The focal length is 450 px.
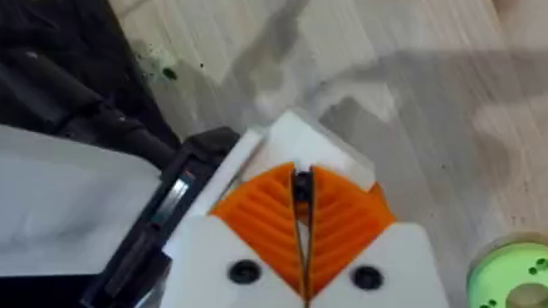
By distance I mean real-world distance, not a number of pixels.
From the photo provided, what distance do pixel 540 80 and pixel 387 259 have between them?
0.831 ft

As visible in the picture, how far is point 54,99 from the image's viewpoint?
0.234 m

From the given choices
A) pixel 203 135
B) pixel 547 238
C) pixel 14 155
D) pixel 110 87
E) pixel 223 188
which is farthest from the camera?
pixel 110 87

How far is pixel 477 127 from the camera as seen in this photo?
0.340 m

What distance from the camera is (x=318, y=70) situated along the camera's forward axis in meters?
0.367

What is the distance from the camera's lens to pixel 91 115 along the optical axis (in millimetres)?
242

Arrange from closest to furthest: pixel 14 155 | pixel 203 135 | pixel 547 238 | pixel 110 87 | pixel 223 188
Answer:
pixel 14 155 < pixel 223 188 < pixel 203 135 < pixel 547 238 < pixel 110 87

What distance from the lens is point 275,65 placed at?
377 mm

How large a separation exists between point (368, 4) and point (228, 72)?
5.11 inches

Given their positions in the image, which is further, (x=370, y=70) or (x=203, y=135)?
(x=370, y=70)

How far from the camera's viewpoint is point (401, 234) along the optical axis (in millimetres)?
160

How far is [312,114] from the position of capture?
0.375 m

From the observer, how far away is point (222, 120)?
1.309ft

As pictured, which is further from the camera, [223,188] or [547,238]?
[547,238]

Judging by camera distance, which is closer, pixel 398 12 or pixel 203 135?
pixel 203 135

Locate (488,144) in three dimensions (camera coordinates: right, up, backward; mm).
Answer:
(167, 7, -340)

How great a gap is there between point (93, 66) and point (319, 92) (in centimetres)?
19.1

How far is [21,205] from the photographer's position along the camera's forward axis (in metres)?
0.169

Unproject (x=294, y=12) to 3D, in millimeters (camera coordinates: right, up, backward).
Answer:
(17, 115, -364)

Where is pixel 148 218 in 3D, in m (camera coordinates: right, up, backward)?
(-0.056, -0.029, -0.203)

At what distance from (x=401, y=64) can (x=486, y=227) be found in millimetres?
148

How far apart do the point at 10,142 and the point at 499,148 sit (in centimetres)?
32.0

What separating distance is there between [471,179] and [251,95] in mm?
193
